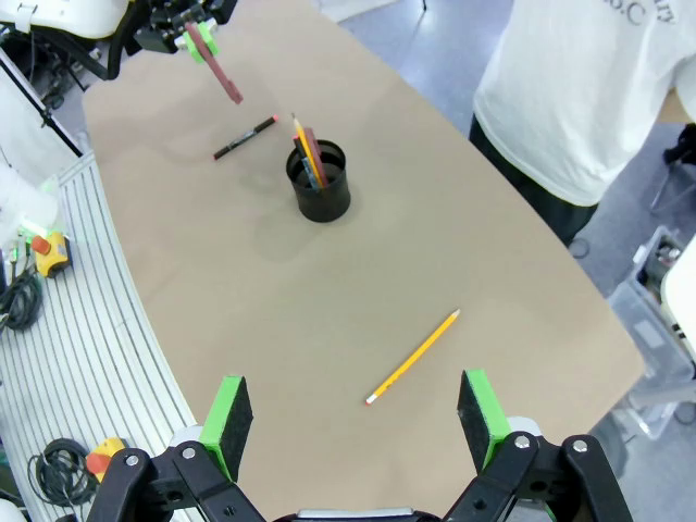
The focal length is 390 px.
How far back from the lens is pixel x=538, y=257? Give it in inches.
about 21.8 inches
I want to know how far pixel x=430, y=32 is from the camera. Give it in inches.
about 81.3 inches
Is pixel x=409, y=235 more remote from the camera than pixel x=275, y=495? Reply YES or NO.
YES
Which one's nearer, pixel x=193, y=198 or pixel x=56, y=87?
pixel x=193, y=198
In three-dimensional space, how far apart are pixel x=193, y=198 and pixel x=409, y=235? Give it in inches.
about 14.4 inches
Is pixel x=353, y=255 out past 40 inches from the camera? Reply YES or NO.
NO
